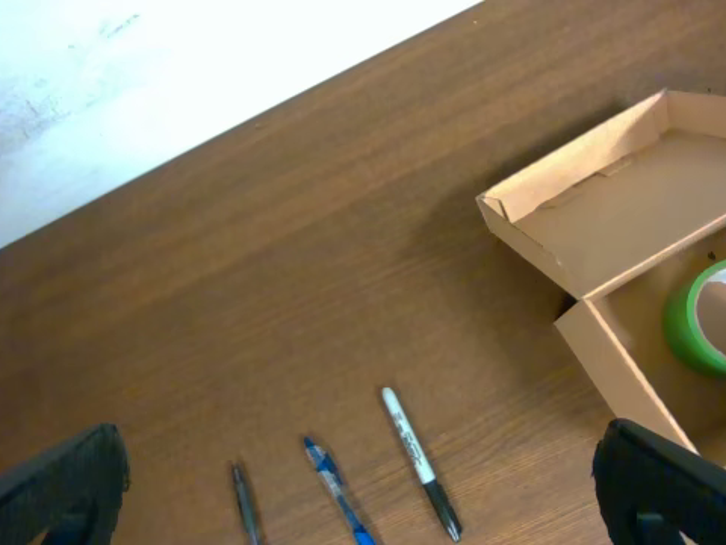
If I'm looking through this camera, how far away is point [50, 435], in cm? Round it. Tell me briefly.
Point [50, 435] has a depth from the camera of 50 cm.
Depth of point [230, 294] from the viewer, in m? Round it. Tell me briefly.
Point [230, 294] lies at roughly 0.50 m from the camera.
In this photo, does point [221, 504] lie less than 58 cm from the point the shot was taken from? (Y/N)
Y.
